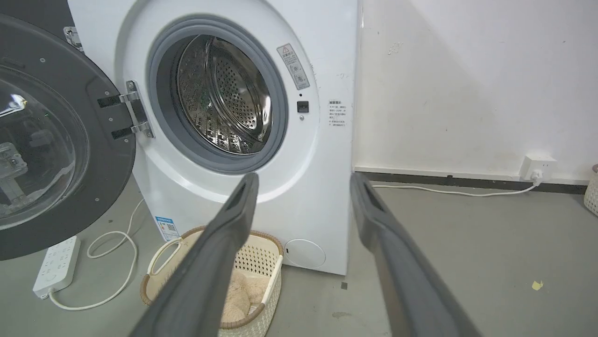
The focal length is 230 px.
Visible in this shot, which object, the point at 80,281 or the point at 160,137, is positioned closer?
the point at 160,137

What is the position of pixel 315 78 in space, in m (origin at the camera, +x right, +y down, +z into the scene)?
(0.031, -0.149, 0.398)

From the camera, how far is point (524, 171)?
85.9cm

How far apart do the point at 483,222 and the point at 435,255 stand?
0.872ft

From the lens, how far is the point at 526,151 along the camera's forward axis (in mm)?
842

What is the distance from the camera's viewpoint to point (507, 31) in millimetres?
696

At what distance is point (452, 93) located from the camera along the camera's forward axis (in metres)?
0.82

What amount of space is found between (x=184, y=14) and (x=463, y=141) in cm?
99.5

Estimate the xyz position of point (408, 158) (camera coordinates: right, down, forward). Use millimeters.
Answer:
(472, -27, 978)

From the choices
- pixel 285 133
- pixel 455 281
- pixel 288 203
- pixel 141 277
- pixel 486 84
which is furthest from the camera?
pixel 486 84

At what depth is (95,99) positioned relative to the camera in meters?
0.47

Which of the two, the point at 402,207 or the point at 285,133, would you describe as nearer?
the point at 285,133

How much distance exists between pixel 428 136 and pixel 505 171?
340mm

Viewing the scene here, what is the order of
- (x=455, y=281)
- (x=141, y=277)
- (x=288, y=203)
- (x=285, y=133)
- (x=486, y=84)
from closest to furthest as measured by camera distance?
(x=285, y=133)
(x=288, y=203)
(x=455, y=281)
(x=141, y=277)
(x=486, y=84)

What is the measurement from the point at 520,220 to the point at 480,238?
0.663 feet

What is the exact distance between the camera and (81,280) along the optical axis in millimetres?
698

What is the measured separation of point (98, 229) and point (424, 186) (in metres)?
1.38

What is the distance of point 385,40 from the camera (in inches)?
31.57

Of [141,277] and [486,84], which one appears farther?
[486,84]

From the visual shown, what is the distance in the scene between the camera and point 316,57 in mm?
382

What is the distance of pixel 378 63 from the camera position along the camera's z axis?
0.84 metres

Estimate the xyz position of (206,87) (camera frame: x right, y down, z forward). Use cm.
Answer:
(-27.7, -23.7, 70.3)

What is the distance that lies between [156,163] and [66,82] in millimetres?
249
